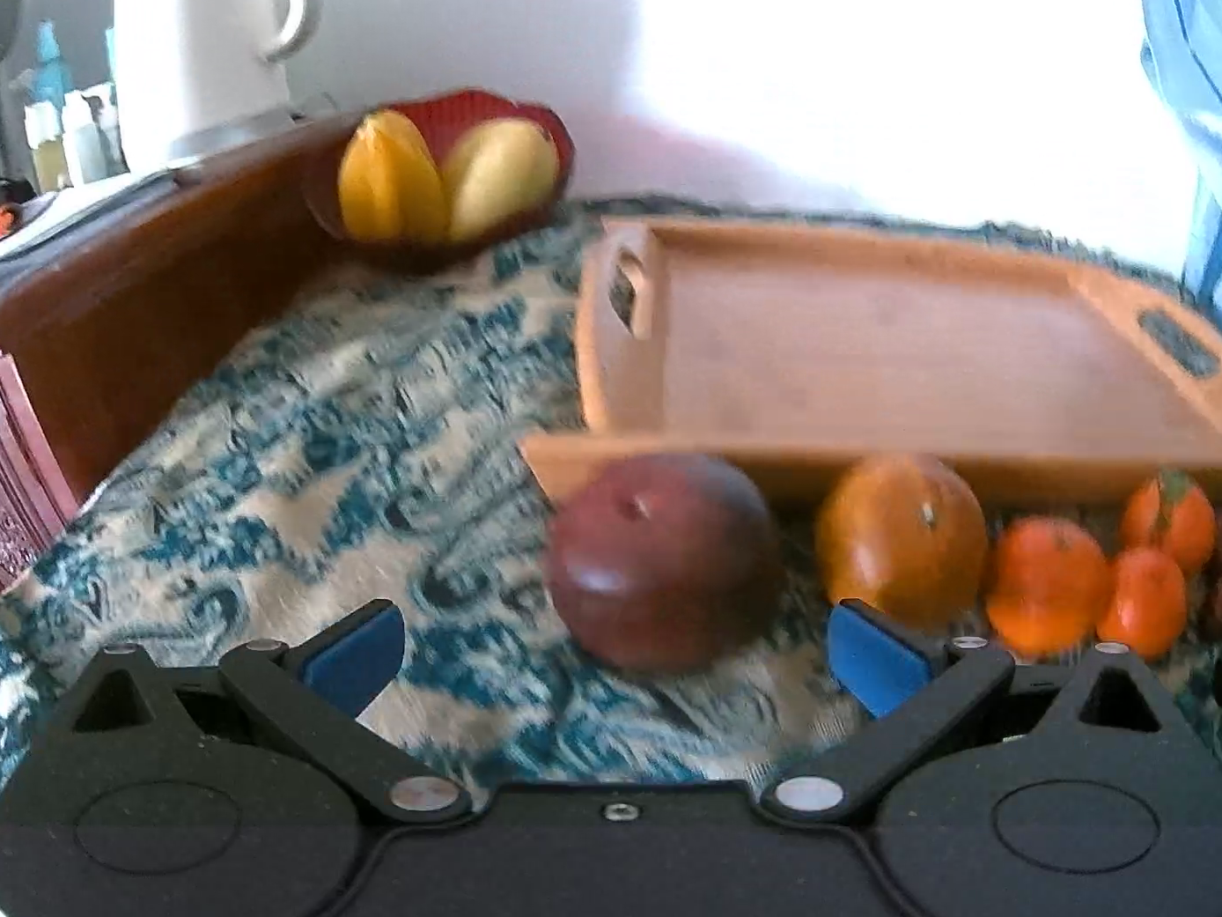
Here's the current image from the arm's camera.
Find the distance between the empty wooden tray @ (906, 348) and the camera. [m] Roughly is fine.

0.30 m

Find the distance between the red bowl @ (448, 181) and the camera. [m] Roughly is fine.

0.44 m

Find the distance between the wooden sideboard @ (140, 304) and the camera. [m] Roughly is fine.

0.34 m

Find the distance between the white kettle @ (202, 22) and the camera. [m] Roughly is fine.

0.36 m

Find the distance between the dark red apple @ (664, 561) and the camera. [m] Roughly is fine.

0.16 m

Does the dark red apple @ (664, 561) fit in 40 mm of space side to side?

no

